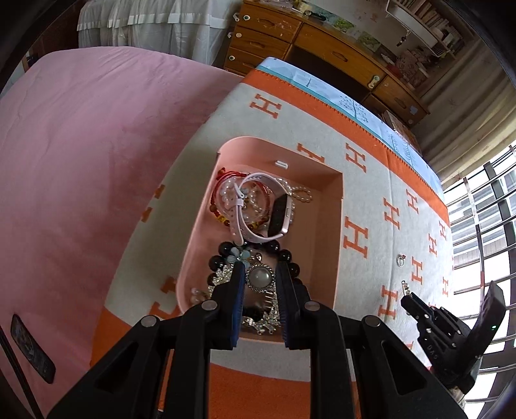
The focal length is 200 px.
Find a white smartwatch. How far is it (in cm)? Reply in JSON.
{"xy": [282, 207], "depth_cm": 18.6}
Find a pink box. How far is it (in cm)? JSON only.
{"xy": [312, 239], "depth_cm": 21.4}
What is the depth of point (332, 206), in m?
0.201
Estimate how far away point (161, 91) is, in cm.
38.9
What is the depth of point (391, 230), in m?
0.268
